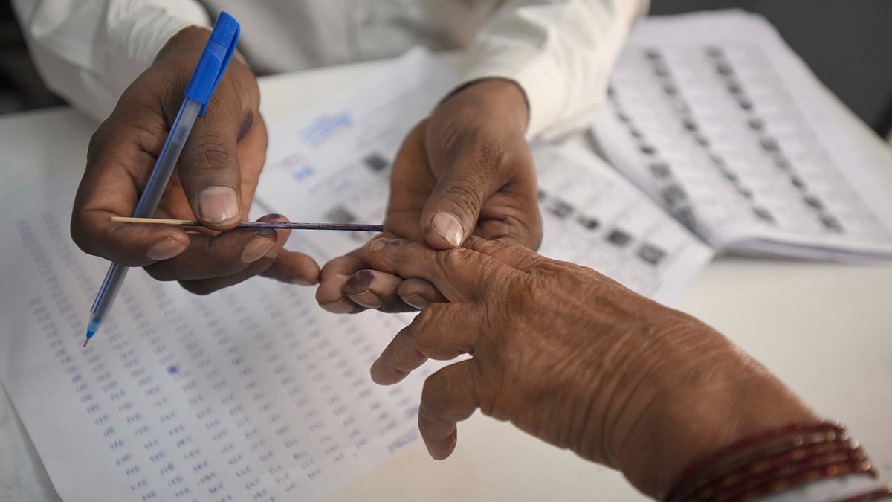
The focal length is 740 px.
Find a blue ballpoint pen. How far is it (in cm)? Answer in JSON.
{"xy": [172, 146], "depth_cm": 28.0}
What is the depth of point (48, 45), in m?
0.396
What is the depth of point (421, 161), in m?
0.384
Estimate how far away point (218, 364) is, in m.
0.326
